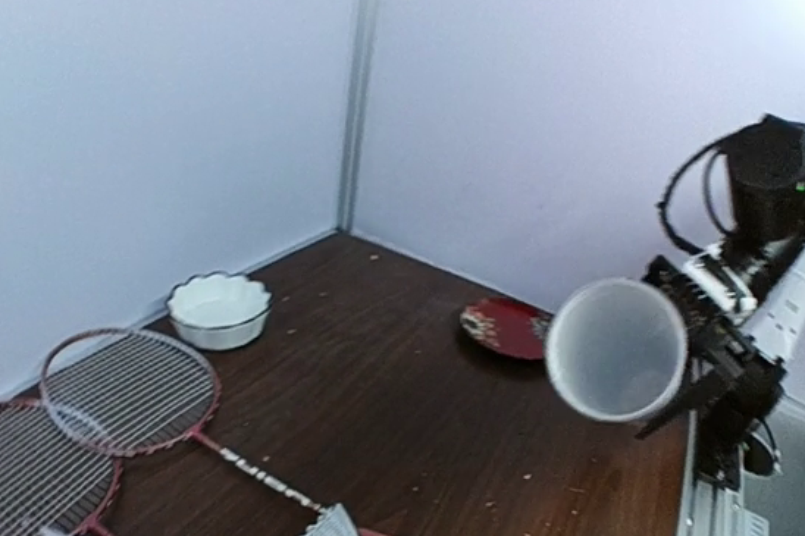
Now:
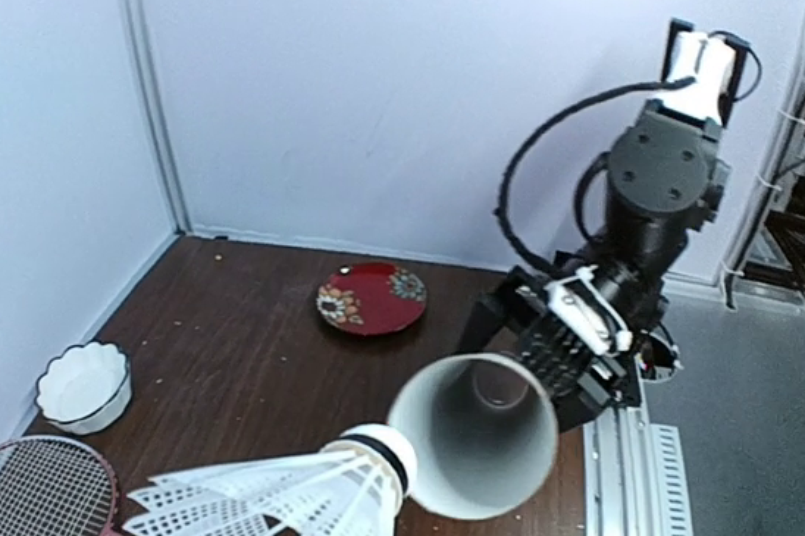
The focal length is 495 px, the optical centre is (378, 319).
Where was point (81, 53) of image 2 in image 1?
[314, 32]
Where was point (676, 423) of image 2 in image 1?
[768, 517]
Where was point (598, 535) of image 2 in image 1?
out of view
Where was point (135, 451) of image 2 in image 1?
[249, 378]
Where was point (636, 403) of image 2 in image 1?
[735, 487]
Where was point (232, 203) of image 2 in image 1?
[399, 218]
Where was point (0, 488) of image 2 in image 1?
[96, 362]
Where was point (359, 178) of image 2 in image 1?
[524, 226]
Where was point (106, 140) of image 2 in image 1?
[309, 116]
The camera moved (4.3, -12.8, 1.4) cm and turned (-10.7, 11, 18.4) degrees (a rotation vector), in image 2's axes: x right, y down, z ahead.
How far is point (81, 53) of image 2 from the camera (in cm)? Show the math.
Same point in image 1: (314, 32)
Lens distortion: too large to triangulate
Estimated depth: about 57.6 cm
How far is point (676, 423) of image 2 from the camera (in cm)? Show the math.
Same point in image 1: (768, 517)
Lens distortion: too large to triangulate
Estimated depth: about 53.7 cm
